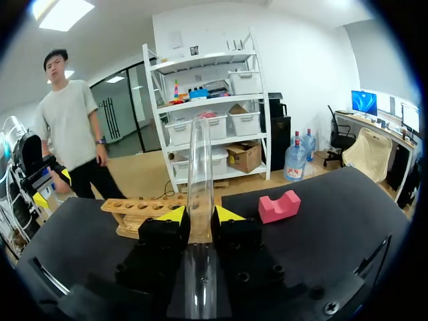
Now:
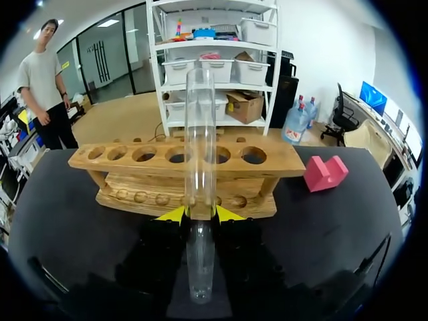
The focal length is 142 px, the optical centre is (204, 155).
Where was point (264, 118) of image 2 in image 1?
[265, 163]
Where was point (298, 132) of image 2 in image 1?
[298, 168]
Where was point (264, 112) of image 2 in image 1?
[264, 158]
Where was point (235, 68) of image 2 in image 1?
[230, 122]
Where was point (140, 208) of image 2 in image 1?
hidden
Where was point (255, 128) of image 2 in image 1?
[257, 174]
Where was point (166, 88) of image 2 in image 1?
[171, 149]
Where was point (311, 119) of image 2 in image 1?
[312, 150]
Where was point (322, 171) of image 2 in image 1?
[266, 207]
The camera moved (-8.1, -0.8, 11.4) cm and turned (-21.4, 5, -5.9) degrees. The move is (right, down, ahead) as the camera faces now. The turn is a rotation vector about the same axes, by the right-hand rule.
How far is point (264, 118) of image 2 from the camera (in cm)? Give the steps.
Match in image 1: (265, 163)
Lens distortion: too large to triangulate
Estimated depth ≈ 159.0 cm
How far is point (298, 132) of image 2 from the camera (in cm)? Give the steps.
Match in image 1: (298, 168)
Lens distortion: too large to triangulate
Estimated depth ≈ 129.3 cm
